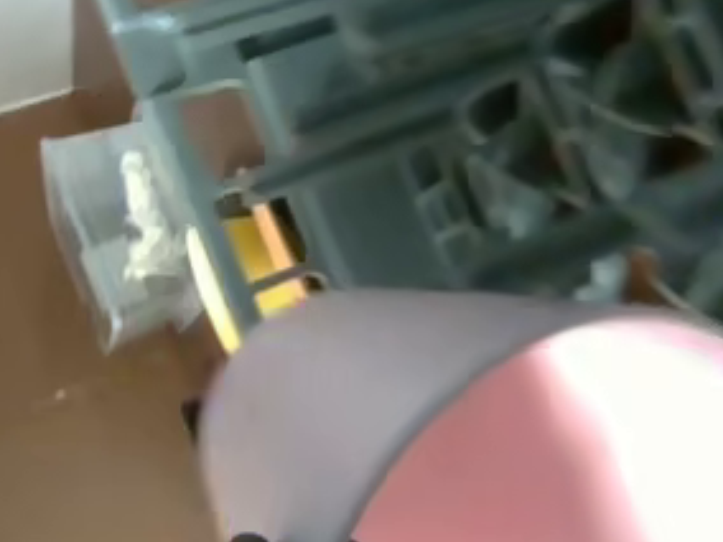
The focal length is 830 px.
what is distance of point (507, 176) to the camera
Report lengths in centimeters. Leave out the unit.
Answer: 25.1
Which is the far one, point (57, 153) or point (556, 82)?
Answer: point (57, 153)
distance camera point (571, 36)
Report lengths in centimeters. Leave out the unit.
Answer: 22.3
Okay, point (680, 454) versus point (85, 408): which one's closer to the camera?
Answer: point (680, 454)
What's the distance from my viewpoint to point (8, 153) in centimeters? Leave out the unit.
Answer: 111.5
